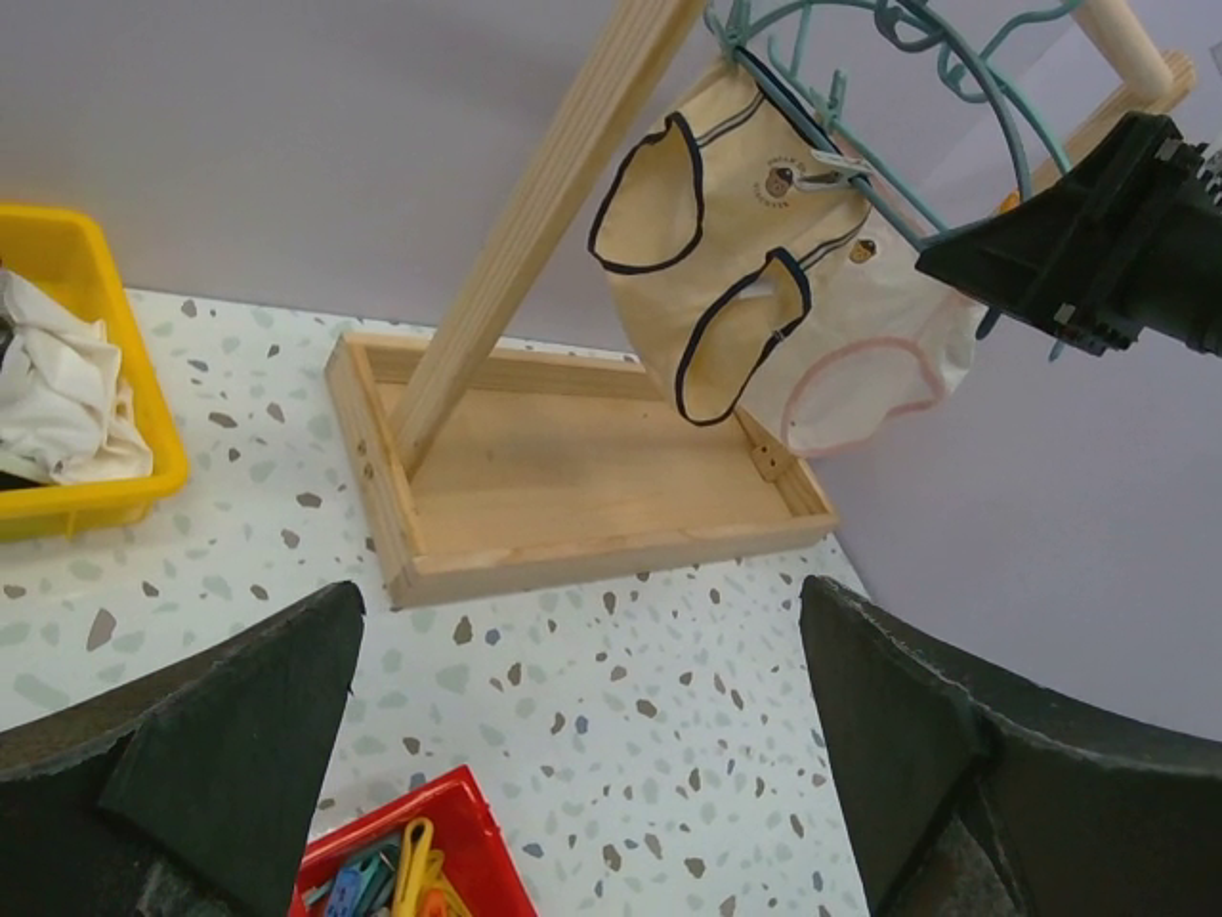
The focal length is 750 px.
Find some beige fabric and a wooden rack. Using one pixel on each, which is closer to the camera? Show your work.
Beige fabric: pixel (711, 237), depth ≈ 57.0 cm
Wooden rack: pixel (516, 469), depth ≈ 72.0 cm
Comparison: 57.0 < 72.0
Answer: beige fabric
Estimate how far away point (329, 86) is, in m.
0.542
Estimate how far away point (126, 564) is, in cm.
47.5
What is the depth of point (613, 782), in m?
0.582
